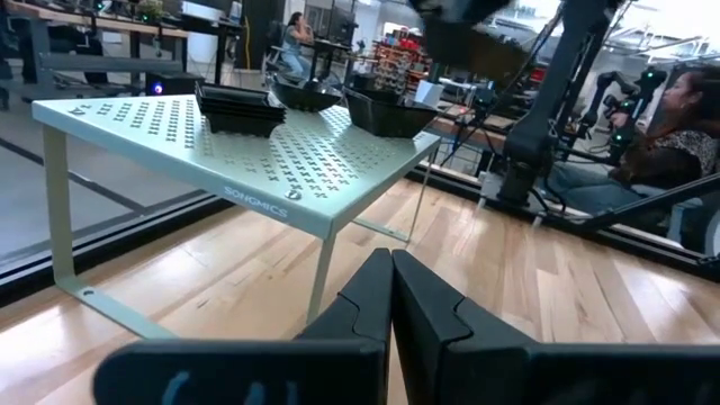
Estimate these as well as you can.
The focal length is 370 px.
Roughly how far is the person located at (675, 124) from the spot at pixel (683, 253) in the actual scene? ~107.9 centimeters
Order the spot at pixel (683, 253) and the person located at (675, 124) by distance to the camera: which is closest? the spot at pixel (683, 253)
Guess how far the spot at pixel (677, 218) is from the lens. ~148.9 centimeters
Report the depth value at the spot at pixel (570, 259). ~57.0 centimeters
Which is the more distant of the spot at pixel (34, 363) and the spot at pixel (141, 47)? the spot at pixel (141, 47)
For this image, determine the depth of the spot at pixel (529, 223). ~67.5 centimeters
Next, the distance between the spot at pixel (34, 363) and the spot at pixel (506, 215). ~66.8 centimeters
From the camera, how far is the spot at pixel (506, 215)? ~68.7 centimeters
